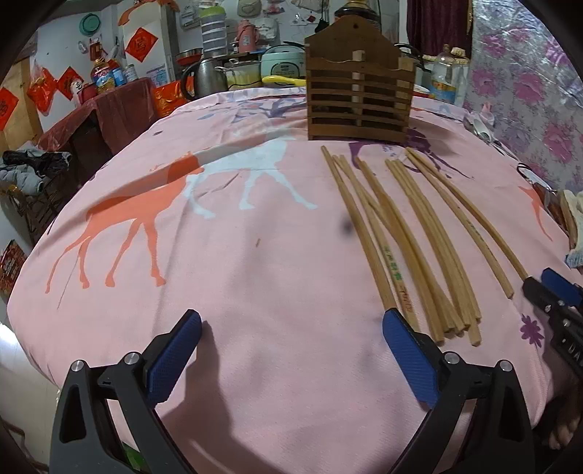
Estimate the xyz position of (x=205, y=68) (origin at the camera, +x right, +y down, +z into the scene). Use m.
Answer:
(-0.385, -0.795, 0.696)

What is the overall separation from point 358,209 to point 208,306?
0.445ft

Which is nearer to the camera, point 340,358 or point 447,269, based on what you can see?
point 340,358

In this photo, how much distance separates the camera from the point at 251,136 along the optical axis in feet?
0.912

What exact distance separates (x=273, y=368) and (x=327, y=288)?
0.184 feet

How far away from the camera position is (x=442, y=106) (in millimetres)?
511

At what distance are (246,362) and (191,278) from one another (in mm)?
68

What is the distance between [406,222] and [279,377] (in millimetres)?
149

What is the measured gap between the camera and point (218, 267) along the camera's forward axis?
0.143m

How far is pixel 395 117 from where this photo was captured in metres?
0.249

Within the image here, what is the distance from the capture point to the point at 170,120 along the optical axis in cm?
44.9

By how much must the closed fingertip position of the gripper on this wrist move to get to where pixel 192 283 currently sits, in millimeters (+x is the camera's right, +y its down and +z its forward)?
(-64, -12, 3)

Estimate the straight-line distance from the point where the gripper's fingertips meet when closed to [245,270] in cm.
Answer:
3.8

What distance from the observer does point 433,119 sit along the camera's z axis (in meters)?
0.411

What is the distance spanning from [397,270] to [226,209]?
0.142m

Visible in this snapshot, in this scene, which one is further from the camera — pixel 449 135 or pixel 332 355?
pixel 449 135

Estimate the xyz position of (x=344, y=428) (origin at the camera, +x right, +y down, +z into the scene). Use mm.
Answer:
(24, 83, 76)

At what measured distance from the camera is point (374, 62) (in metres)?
0.193

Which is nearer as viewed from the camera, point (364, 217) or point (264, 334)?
point (264, 334)

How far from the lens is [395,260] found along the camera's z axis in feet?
0.465

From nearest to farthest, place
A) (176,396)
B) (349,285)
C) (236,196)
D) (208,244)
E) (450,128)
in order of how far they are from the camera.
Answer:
(176,396)
(349,285)
(208,244)
(236,196)
(450,128)

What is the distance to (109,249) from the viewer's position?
157 millimetres

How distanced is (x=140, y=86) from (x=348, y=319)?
88.03 inches

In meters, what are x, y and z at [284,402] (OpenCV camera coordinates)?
(-0.004, 0.072, 0.087)

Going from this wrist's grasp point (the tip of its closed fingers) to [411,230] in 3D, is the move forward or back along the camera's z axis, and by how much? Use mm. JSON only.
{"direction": "forward", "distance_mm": 30}

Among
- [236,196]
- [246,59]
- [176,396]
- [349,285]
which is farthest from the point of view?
[246,59]

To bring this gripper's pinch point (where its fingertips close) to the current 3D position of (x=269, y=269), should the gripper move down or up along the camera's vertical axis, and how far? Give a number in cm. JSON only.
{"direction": "up", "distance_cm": 2.2}
